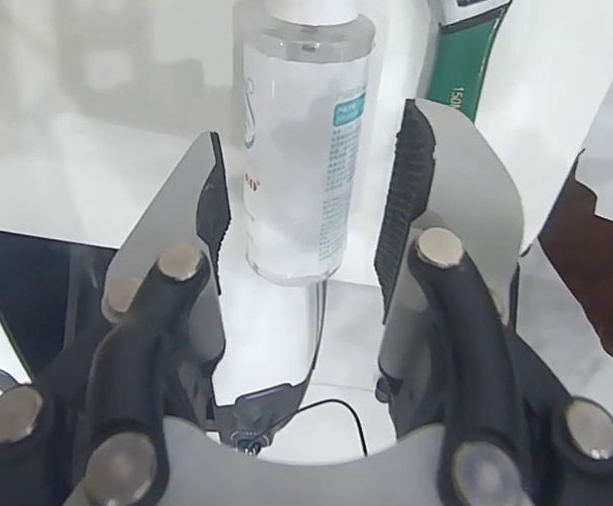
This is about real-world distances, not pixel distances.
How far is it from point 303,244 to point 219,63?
7.1cm

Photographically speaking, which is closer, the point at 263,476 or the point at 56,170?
the point at 263,476

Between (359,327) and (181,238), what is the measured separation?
1.086m

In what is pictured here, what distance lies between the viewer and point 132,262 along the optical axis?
0.093m

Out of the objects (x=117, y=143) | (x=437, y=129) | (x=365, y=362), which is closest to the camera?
(x=437, y=129)

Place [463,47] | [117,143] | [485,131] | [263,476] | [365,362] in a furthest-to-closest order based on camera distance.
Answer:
[365,362]
[117,143]
[485,131]
[463,47]
[263,476]

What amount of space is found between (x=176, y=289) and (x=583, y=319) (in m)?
1.195

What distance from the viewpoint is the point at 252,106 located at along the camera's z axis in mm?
142

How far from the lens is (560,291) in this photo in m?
1.050

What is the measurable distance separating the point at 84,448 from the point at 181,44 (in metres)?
0.133

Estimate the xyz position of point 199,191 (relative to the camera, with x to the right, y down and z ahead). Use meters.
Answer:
(-0.025, -0.013, 0.106)

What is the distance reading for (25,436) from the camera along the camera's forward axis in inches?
2.85

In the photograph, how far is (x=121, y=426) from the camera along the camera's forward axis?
0.226ft

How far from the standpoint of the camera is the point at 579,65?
0.150 metres

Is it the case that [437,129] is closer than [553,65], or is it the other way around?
[437,129]

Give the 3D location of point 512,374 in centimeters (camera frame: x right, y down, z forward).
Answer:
(2.9, 1.7, 7.3)

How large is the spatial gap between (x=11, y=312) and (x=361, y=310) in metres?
0.678

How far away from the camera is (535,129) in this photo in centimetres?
16.8

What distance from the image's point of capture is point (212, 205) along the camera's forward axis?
0.111 meters

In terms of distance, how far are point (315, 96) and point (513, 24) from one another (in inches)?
2.83

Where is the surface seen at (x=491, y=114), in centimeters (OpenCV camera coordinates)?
(6.5, -4.8, 16.5)

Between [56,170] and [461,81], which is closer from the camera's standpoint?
[461,81]

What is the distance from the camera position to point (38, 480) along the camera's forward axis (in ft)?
0.229
